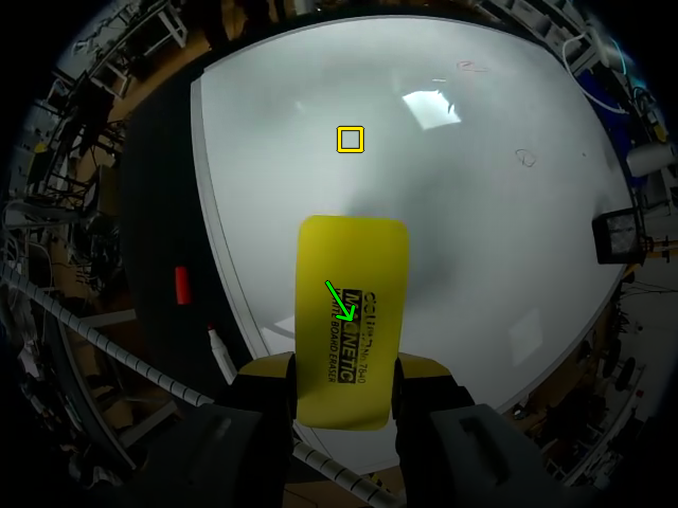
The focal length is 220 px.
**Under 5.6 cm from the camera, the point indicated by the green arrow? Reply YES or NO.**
NO

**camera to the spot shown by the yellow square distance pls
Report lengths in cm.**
18.3

